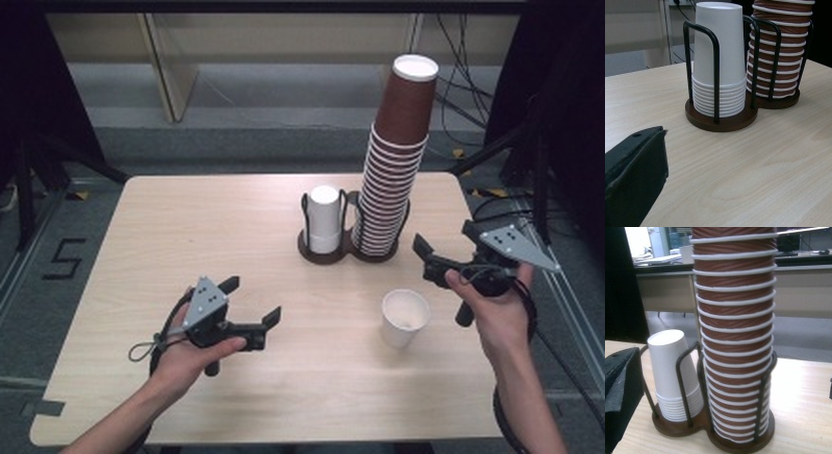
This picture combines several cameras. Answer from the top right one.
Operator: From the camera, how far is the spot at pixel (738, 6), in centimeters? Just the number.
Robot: 26.8
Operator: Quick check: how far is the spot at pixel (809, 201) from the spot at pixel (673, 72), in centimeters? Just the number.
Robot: 35.6
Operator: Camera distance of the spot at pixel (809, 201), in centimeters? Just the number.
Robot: 20.8
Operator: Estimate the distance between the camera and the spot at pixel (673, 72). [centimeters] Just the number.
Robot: 46.8
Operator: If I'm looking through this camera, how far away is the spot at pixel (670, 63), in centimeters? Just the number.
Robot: 171.8
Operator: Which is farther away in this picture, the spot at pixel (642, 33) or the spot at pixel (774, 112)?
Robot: spot at pixel (642, 33)
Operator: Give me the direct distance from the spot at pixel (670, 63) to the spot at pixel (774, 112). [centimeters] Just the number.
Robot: 148.5
